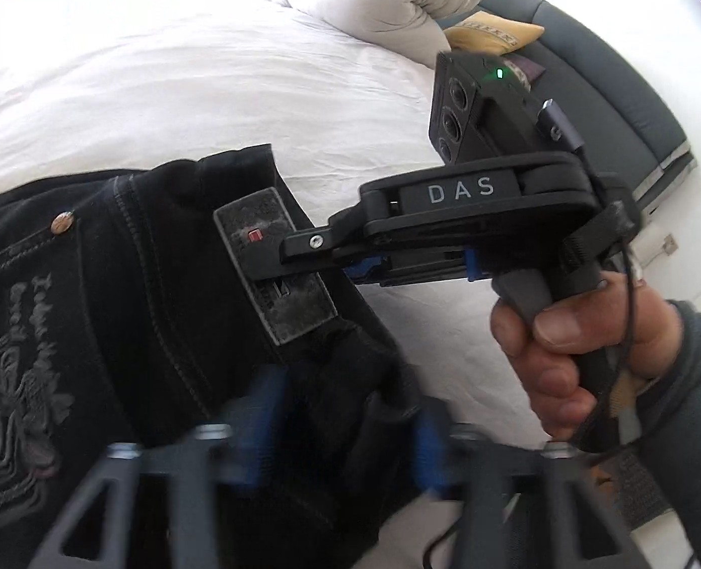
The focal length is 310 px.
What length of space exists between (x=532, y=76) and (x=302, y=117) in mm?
1413

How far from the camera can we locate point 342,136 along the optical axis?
0.40 m

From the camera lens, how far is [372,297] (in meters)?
0.26

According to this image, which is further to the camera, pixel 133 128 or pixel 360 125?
pixel 360 125

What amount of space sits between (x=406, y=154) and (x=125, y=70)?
0.48 metres

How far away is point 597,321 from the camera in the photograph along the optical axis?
0.09 meters

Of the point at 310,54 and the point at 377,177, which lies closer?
the point at 377,177

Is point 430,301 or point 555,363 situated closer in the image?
point 555,363

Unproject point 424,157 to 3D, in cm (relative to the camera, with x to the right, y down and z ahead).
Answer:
(12.4, -21.3, 47.8)

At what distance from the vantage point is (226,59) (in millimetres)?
410

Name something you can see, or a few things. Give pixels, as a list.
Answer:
- dark headboard [601, 85]
- yellow cushion [494, 32]
- rolled duvet [390, 5]

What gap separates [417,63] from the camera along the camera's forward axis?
0.87 meters

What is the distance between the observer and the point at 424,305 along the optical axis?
0.28 metres

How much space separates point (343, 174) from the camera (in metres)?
0.35

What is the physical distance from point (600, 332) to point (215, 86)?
1.609ft

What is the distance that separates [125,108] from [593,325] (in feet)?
1.52

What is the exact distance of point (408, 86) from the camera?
2.283 feet

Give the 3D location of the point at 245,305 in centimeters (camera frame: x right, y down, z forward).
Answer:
(-5.8, 1.1, 16.4)
